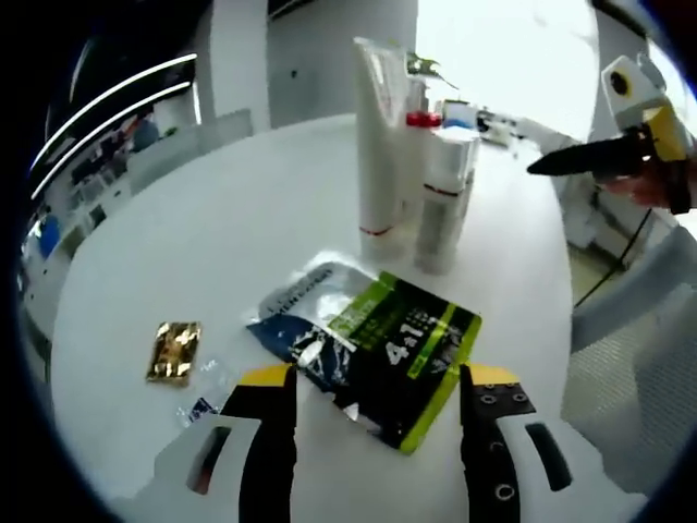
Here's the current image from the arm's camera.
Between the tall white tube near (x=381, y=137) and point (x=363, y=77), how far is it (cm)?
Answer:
about 4.5 centimetres
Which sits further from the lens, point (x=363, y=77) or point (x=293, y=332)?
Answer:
point (x=293, y=332)
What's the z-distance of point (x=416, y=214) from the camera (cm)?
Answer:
about 21.5 centimetres
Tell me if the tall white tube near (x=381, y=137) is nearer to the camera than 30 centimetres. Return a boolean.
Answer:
true
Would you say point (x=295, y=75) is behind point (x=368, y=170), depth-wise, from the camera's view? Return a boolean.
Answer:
true
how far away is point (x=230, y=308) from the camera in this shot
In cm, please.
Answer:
about 17.3 centimetres
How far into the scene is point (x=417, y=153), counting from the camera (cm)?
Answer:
about 17.5 centimetres
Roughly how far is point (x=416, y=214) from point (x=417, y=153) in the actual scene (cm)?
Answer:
about 6.0 centimetres
